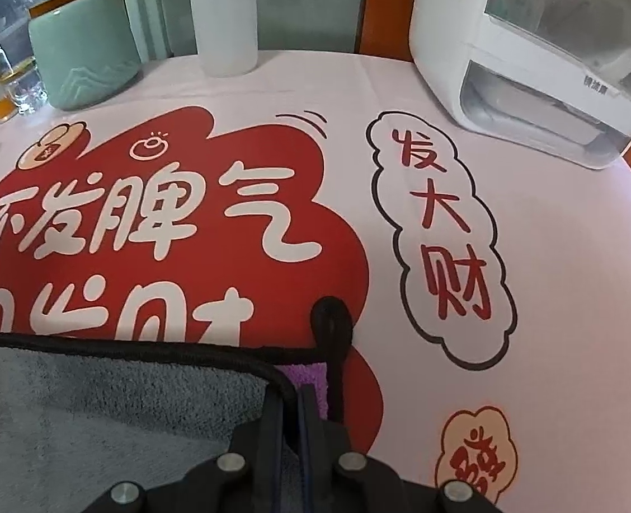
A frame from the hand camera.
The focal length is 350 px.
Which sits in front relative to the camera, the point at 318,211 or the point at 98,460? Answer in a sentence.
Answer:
Between the point at 318,211 and the point at 98,460, the one closer to the camera is the point at 98,460.
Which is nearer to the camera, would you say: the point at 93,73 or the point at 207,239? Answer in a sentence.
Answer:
Between the point at 93,73 and the point at 207,239, the lens is nearest to the point at 207,239.
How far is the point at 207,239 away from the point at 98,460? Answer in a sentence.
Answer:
The distance separating the point at 207,239 and the point at 98,460 is roughly 13.2 cm.
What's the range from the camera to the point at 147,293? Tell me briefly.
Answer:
The point at 147,293 is at a depth of 16.8 cm.
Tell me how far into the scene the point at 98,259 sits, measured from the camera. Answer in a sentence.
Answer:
Looking through the camera, the point at 98,259 is about 17.8 cm away.
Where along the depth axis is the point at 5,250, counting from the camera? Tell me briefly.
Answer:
The depth of the point at 5,250 is 17.7 cm.
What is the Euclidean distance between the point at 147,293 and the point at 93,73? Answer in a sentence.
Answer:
The distance of the point at 147,293 from the point at 93,73 is about 26.0 cm.
